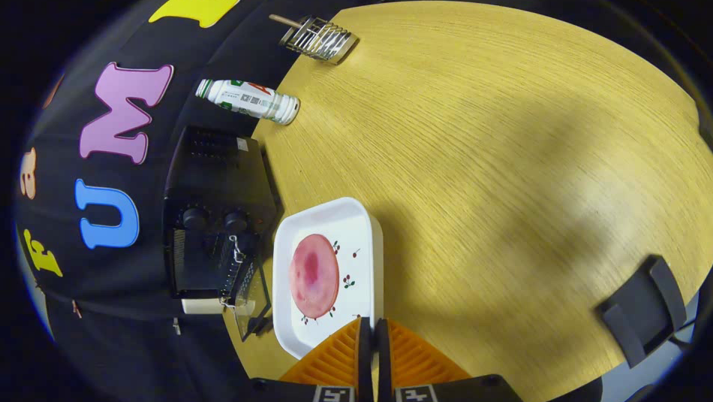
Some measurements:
<question>Which lies at the greater depth: the white square plate located at (356, 234) or the black toaster oven located at (213, 197)? Tell me briefly.</question>
<answer>The black toaster oven.</answer>
<question>Find the distance between the black toaster oven located at (213, 197) and the white square plate located at (356, 234). A rough figure will do. Answer in a sentence.</question>
<answer>It's about 232 mm.</answer>
<question>What's the as-the-crow-flies distance from point (410, 52) to the wooden table located at (506, 167)? A rough figure will do. Answer in a sentence.</question>
<answer>That's roughly 188 mm.</answer>
<question>Based on this photo, what's the distance between the white bottle located at (251, 100) and point (407, 70)? A rough figure will do. Tell me briefly.</question>
<answer>Approximately 272 mm.</answer>
<question>What is the distance between the camera and the wooden table located at (506, 167)? A rough figure will do. Tell me briefly.</question>
<answer>Maybe 144 mm.</answer>
<question>Along the viewing direction, how far away is the white bottle located at (251, 100)? A rough figure will do. Tell me briefly.</question>
<answer>Approximately 362 mm.</answer>
<question>Say the depth of point (189, 343). A rough figure will do. Answer in a sentence.</question>
<answer>That's 746 mm.</answer>
